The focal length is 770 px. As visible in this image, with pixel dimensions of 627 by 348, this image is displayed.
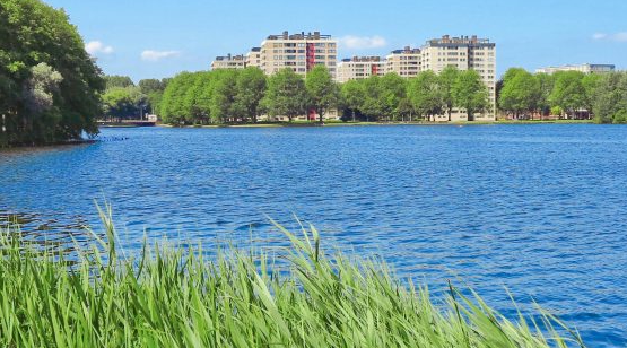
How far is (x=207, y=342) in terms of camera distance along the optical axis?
470cm

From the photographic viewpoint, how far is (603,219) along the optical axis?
84.4 feet

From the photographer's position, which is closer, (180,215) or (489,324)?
(489,324)

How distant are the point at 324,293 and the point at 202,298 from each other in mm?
1070

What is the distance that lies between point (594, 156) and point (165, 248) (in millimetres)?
59976

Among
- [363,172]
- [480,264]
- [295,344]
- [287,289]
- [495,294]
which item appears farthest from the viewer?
[363,172]

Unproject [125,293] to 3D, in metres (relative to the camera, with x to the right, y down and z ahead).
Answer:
(-1.49, 0.95, 6.29)

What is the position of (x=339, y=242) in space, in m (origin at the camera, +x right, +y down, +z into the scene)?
(0.67, 1.74, 19.77)

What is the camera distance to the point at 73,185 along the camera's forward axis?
36425 millimetres

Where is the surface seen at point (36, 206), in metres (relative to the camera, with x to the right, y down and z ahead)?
(-9.90, 1.15, 28.40)

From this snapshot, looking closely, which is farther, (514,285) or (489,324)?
(514,285)

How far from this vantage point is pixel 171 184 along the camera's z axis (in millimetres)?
38564

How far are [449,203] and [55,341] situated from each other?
25.3 m

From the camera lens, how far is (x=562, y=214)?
2703 cm

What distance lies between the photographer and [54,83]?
71105 mm

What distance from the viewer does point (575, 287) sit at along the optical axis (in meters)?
15.4

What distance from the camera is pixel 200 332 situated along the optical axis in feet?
15.5

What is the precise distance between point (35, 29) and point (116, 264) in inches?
2939

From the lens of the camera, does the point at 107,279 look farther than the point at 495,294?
No

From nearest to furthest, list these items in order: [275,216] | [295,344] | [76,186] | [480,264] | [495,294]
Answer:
[295,344] < [495,294] < [480,264] < [275,216] < [76,186]

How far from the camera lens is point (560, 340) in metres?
5.37

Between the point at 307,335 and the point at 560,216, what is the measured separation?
2320 cm

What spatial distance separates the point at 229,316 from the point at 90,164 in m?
48.8
